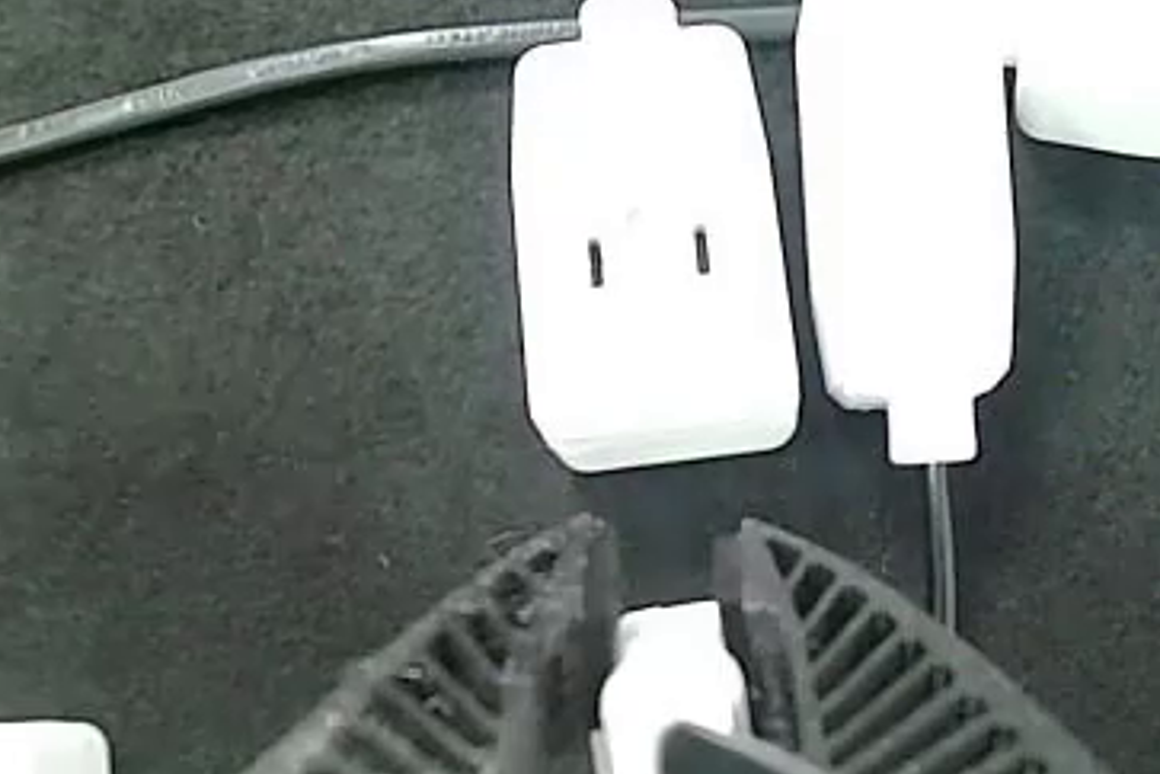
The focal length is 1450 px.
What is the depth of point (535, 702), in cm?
10.6
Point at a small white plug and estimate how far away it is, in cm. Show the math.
Position in the image: (902, 27)
Edges: (808, 208), (1012, 202)
Size in the image = √((1012 - 808)² + (208 - 202)²) = 204 px
Actual size ≈ 2.3 cm
Distance = focal length · actual size / size in the image = 1450 · 2.3 / 204 = 16.3 cm
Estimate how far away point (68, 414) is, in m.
0.18
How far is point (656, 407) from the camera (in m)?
0.16
